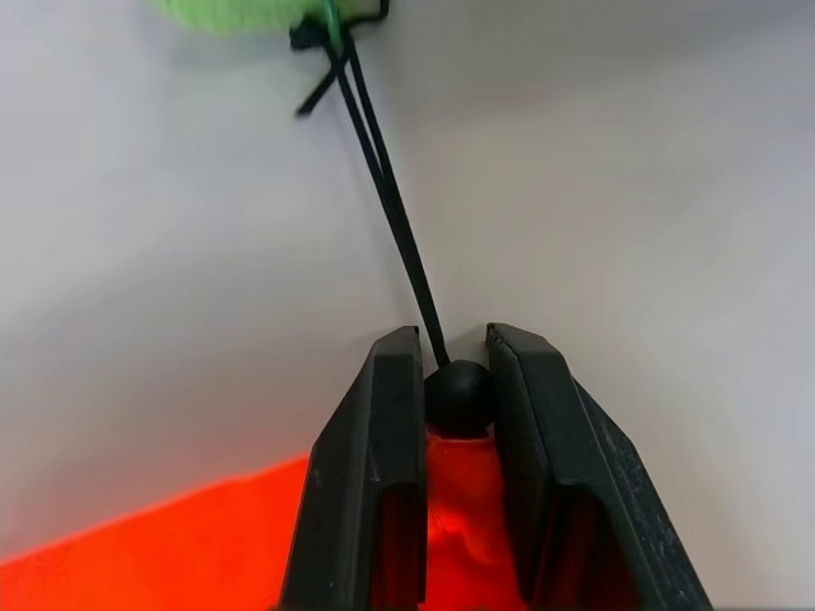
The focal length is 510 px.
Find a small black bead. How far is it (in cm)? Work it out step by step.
Position in the image: (456, 397)
Endpoints: (459, 360), (459, 437)
Span in pixels = 437 − 360 = 77 px
True span ≈ 1.4 cm
Depth = focal length × true span / span in pixels = 510 × 1.4 / 77 = 9.3 cm
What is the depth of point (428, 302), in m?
0.108
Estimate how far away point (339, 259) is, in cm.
11.2
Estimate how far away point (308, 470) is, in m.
0.066
